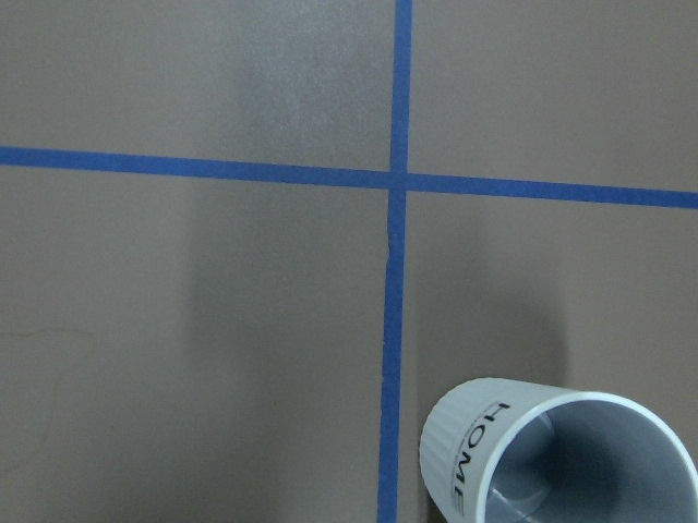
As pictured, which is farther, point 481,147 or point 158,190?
point 481,147

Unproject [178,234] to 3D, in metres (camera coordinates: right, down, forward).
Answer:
(-0.090, -0.013, 0.263)

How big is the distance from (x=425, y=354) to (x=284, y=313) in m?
0.078

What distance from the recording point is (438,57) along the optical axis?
11.44 inches

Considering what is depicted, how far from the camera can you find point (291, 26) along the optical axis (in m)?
0.284

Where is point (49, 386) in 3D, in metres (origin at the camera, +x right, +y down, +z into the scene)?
(-0.147, 0.062, 0.247)

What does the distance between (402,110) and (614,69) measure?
0.133m

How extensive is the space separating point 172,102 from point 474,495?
237 millimetres

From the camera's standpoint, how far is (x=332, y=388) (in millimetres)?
260

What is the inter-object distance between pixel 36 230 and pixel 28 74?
0.278 feet

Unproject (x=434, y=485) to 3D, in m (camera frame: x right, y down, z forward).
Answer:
(0.037, 0.099, 0.222)

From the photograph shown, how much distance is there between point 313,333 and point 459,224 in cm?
10.0

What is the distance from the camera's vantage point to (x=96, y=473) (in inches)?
9.58

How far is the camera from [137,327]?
255mm

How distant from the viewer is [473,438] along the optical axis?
0.195 metres

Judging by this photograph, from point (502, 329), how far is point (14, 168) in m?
0.269

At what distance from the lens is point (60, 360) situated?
24.9 cm

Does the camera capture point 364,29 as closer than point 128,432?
No

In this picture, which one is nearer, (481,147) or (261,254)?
(261,254)

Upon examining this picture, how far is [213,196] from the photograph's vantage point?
10.52 inches

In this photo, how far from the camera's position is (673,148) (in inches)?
11.71
